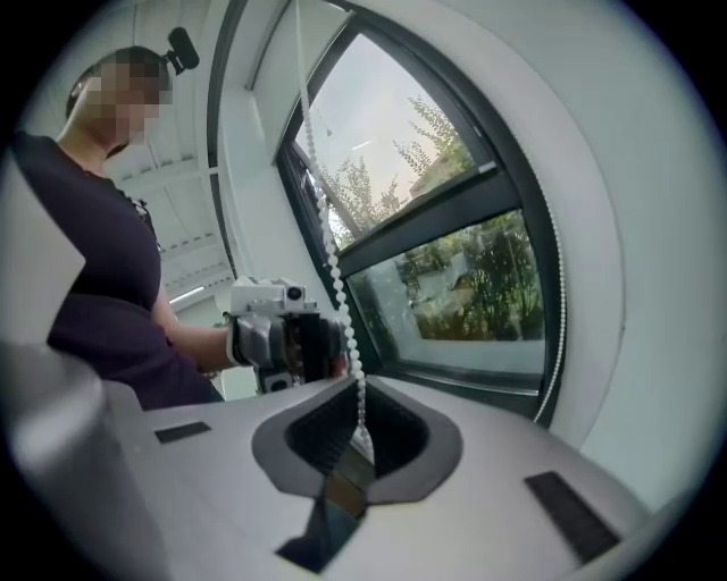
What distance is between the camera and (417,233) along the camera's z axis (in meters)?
0.406

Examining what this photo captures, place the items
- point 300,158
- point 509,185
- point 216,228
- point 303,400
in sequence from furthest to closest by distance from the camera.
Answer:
point 216,228 → point 300,158 → point 509,185 → point 303,400

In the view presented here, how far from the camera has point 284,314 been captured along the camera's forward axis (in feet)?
0.540

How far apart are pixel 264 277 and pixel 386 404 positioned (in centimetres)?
69.4

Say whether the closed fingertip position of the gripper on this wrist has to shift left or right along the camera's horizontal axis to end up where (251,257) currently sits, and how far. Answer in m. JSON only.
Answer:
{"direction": "left", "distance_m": 0.447}

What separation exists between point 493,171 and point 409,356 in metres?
0.893

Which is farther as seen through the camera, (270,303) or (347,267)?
(347,267)

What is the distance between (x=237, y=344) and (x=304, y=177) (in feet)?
2.984

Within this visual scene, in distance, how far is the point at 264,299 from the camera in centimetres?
17.9

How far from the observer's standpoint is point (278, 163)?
2.306ft

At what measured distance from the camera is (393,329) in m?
0.965

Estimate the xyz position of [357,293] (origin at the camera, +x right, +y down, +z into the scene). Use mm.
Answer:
(-41, 7, 874)

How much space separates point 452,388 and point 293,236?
0.923 metres

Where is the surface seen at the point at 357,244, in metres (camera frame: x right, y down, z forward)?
(-0.028, -0.165, 0.580)

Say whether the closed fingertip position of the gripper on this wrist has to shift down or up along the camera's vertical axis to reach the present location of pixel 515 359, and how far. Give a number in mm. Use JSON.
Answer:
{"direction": "down", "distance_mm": 196}

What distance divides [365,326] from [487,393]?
612 millimetres

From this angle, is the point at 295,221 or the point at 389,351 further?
the point at 389,351

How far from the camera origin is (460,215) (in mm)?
314

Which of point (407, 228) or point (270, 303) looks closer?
point (270, 303)

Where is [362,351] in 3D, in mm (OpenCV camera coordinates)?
(-12, 304, 850)

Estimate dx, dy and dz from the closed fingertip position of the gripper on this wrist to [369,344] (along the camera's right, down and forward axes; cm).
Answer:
(3.1, 22.3, 77.3)

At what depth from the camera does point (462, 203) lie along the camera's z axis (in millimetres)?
300

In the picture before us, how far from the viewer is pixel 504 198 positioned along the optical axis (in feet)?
0.783

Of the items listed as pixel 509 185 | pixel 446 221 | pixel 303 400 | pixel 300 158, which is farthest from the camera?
pixel 300 158

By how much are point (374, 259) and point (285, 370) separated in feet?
1.480

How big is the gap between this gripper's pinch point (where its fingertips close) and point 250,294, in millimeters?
145

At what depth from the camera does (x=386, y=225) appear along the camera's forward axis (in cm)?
45.8
